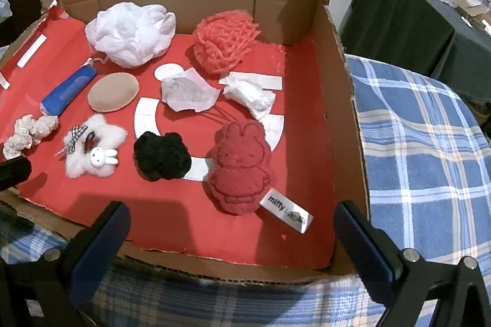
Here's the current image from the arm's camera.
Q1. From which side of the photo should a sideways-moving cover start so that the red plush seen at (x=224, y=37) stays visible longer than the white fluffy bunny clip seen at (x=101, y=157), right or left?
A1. Left.

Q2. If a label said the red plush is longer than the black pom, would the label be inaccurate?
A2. No.

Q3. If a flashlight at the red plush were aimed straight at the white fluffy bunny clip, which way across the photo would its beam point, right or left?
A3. Left.

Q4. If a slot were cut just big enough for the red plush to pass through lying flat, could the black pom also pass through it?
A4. Yes.

